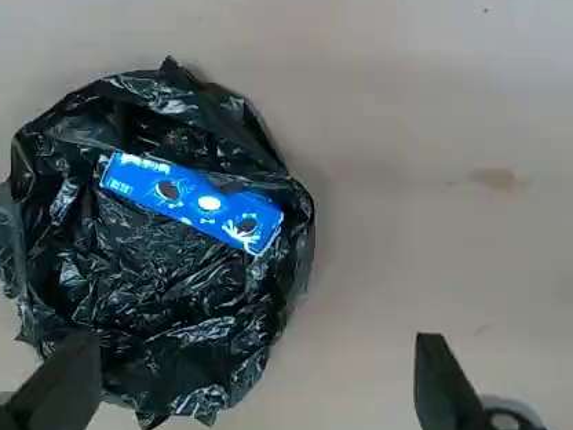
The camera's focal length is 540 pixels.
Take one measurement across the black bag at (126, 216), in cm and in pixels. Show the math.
Physical size ≈ 33.5 cm
Opposite edges: (15, 137), (283, 328)
Size in pixels = √((283 − 15)² + (328 − 137)²) = 329 px
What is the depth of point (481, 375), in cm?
70.6
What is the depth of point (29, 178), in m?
0.514
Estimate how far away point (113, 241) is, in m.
0.583
